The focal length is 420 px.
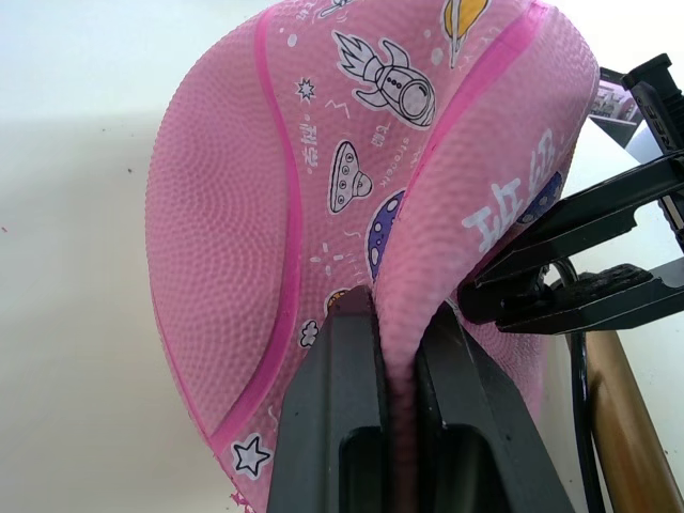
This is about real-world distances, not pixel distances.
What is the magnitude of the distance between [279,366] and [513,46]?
0.078m

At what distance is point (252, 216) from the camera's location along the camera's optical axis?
110 millimetres

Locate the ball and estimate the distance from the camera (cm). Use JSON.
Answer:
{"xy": [322, 214], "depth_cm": 11.2}

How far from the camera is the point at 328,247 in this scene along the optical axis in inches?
4.35

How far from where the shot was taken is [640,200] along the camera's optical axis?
12.4 centimetres

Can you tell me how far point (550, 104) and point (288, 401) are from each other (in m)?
0.066

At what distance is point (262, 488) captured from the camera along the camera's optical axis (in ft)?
0.281

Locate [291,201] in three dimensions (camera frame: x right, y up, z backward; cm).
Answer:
(-1.4, 1.4, -11.3)

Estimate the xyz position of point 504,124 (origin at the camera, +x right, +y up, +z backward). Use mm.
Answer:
(26, 21, -67)

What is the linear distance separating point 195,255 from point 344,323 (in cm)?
5.1

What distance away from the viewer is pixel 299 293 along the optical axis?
105mm

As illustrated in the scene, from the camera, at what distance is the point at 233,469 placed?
0.088 meters

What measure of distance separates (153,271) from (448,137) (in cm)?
8.0

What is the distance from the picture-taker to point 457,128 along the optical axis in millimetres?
68

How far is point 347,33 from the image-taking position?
100 mm

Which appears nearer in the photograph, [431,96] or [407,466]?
[407,466]

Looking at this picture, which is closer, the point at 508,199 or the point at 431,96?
the point at 508,199

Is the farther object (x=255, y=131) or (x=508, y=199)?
(x=255, y=131)
